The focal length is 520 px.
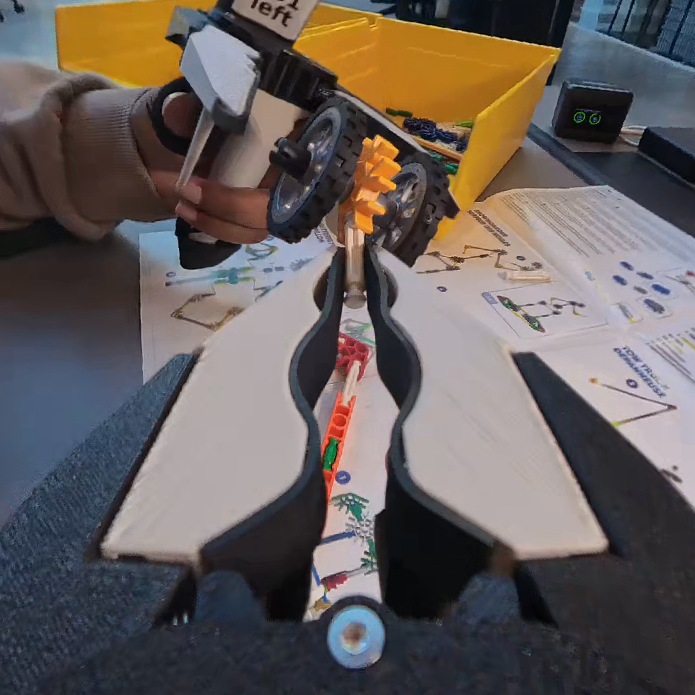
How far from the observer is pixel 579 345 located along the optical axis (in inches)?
12.31

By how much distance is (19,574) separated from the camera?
0.211 ft

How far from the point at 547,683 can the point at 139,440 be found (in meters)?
0.061

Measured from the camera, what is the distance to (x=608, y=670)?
5.1cm

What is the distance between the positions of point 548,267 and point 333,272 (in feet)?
1.004

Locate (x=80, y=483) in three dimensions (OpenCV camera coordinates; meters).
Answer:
(-0.037, 0.018, 0.074)

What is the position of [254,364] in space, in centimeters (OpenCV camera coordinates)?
(-1.6, 0.2, 9.3)

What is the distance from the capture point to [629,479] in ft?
0.239

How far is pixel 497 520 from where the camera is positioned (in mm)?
68

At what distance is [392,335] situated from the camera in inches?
4.04

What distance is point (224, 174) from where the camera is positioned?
26.7cm

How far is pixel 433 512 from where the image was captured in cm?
7.0

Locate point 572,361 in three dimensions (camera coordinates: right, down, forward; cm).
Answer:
(13.3, 0.7, 30.2)

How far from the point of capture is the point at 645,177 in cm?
52.1
